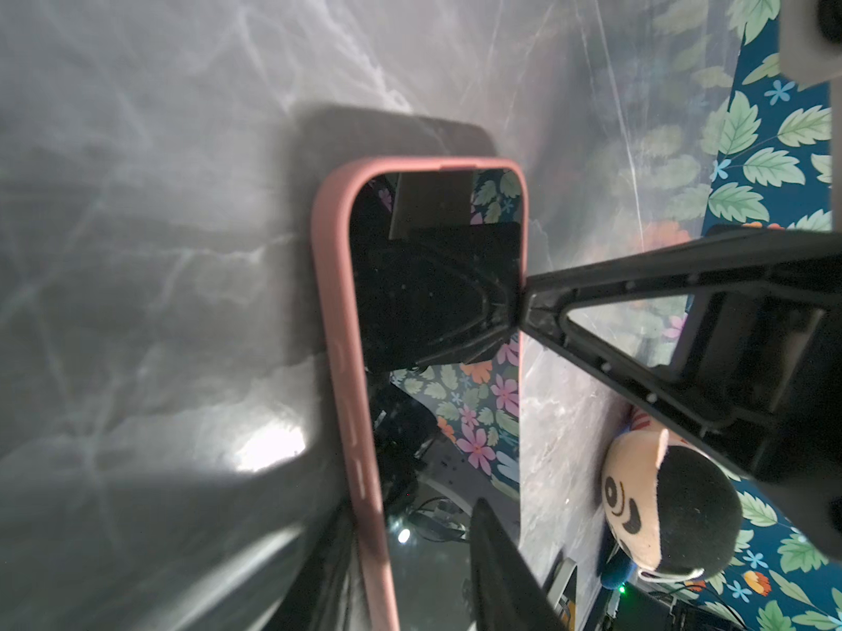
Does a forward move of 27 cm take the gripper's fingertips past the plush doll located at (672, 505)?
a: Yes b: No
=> a
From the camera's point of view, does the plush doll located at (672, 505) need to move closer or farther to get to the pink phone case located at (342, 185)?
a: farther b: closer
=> b
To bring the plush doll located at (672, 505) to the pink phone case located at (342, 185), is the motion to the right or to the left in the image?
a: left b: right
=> a
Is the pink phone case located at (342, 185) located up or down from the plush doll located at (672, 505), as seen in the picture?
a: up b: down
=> a
